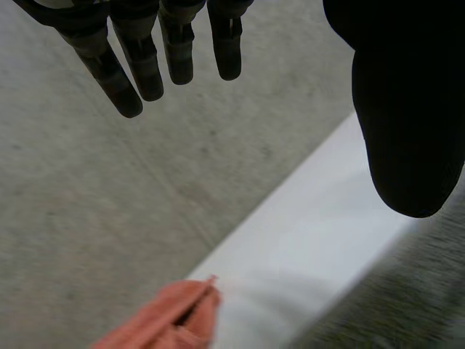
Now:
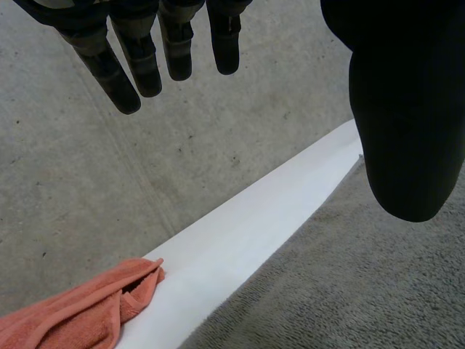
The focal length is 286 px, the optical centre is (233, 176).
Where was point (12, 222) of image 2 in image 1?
[27, 264]
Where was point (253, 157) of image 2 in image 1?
[285, 144]
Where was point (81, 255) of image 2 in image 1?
[114, 290]
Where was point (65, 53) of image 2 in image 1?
[58, 62]
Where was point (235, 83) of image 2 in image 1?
[249, 66]
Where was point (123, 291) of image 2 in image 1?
[176, 327]
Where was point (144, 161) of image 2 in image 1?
[167, 169]
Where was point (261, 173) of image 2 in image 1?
[297, 161]
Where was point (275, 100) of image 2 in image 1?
[295, 79]
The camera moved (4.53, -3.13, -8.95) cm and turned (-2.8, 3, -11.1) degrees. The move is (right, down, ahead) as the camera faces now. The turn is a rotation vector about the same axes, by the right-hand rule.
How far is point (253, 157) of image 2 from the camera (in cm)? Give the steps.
In image 1: (285, 144)
Lens distortion: small
With the camera's turn undone = (285, 144) rotated by (2.8, -3, 11.1) degrees = (277, 139)
Parallax in x = 277 − 253 = 24 px
Pixels from centre = 277 − 233 = 44 px
Depth = (focal length × move right − pixels from centre × move ahead) / parallax = (286 × 4.53 − 44 × (-8.95)) / 24 = (1295.58 − (-393.8)) / 24 = 1689.38 / 24 = 70.4 cm
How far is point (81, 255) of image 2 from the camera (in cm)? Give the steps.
In image 1: (114, 290)
Lens distortion: small
With the camera's turn undone = (114, 290) rotated by (2.8, -3, 11.1) degrees = (79, 250)
Parallax in y = 250 − 255 = -5 px, too small to triangulate
Depth by eye ≈ 51.4 cm
